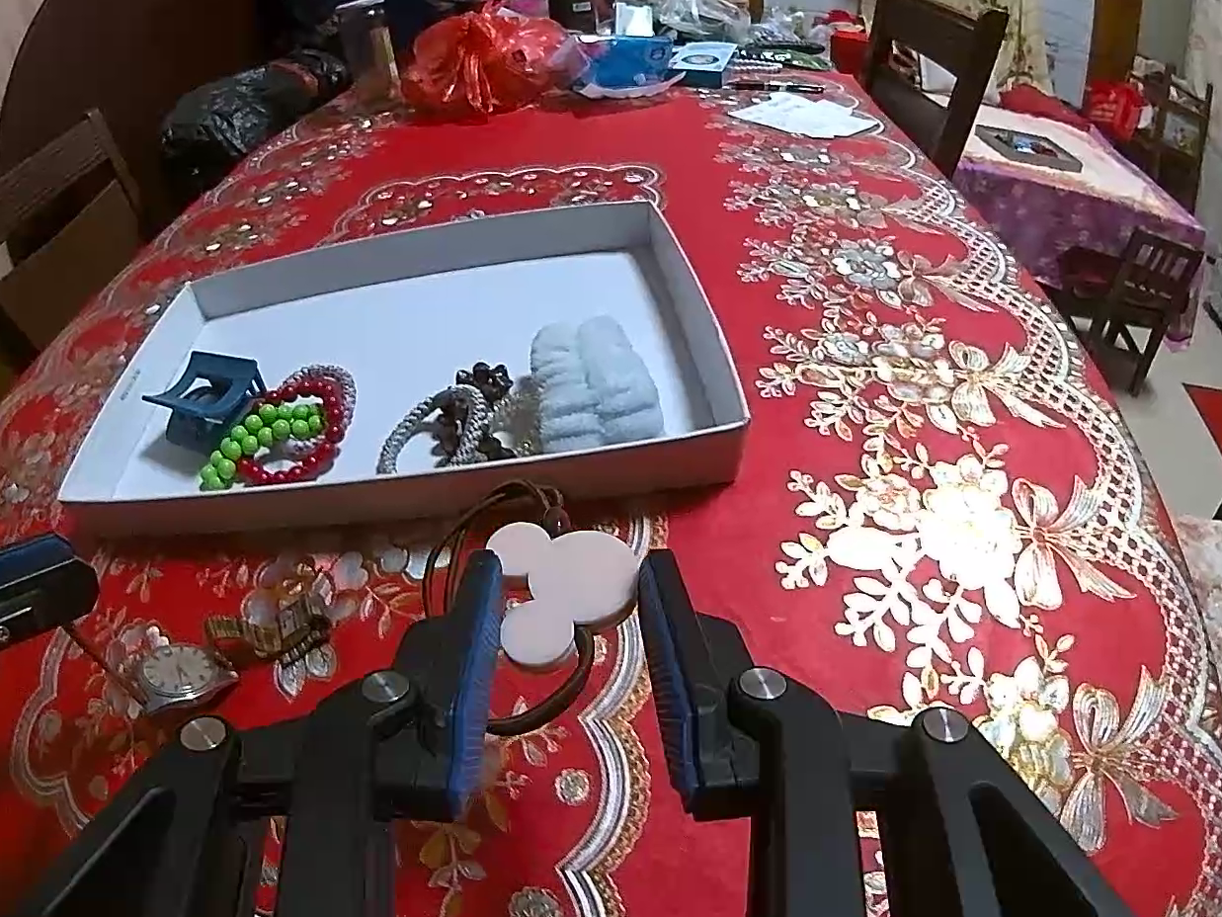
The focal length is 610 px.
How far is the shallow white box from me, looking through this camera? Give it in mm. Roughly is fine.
369
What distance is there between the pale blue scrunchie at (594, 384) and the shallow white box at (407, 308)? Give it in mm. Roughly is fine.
176
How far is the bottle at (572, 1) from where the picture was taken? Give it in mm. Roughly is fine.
813
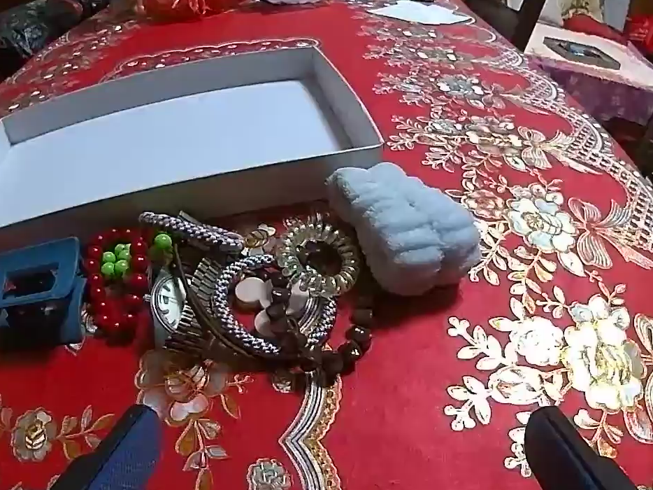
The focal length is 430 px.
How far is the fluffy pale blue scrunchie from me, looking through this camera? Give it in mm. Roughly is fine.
186
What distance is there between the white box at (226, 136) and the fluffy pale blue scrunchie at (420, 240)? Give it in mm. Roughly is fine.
202
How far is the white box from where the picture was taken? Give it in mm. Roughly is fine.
314
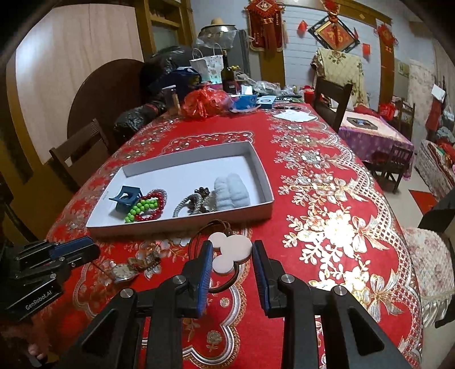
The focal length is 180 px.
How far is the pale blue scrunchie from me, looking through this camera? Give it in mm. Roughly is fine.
251
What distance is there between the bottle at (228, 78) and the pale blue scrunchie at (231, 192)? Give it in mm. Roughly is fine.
882
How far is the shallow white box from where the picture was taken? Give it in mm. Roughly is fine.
384
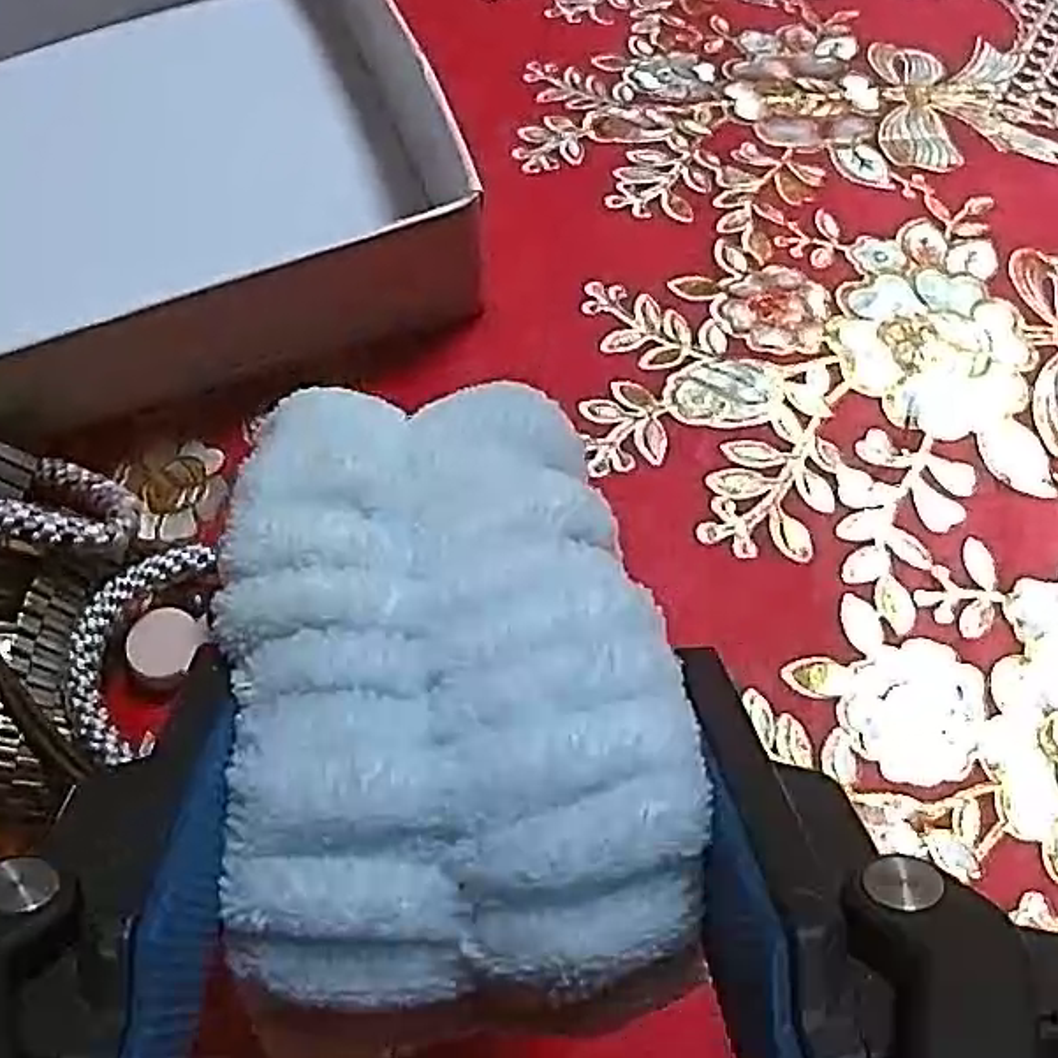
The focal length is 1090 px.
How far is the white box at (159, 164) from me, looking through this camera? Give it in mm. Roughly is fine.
313
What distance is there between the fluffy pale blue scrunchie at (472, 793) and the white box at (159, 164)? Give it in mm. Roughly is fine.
259
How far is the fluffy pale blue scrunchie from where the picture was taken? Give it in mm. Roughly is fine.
94
